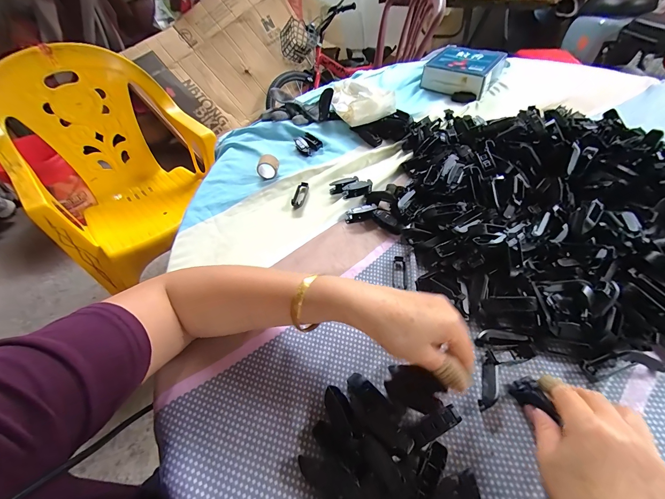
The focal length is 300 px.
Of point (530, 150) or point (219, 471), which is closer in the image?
point (219, 471)

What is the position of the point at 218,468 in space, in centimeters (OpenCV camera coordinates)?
(-10.0, 19.2, 26.7)

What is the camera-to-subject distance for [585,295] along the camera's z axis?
0.314 metres

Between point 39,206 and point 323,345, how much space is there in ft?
3.239

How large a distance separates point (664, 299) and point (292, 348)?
39.0 centimetres

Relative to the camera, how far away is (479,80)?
647 millimetres

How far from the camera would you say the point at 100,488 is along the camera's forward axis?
0.772 ft

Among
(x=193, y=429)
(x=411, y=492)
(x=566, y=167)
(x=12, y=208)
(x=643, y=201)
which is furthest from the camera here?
(x=12, y=208)

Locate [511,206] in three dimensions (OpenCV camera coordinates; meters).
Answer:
(0.244, -0.058, 0.417)

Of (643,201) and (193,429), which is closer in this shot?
(193,429)

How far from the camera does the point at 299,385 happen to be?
12.13 inches

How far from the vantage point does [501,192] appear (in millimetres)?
439

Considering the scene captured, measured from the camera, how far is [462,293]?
0.348 m

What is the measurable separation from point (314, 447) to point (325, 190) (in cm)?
35.6

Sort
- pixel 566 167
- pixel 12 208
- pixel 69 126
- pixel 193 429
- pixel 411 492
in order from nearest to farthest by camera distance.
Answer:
pixel 411 492, pixel 193 429, pixel 566 167, pixel 69 126, pixel 12 208

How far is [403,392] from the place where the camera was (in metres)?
0.290

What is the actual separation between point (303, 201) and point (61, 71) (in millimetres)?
1257

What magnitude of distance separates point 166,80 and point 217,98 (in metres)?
0.309

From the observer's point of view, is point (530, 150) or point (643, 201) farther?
point (530, 150)

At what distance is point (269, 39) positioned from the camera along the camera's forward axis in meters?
2.083

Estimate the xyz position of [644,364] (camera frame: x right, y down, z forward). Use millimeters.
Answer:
(320, 118, 313)

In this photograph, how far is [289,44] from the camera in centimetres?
200.0

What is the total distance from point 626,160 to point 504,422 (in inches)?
15.43
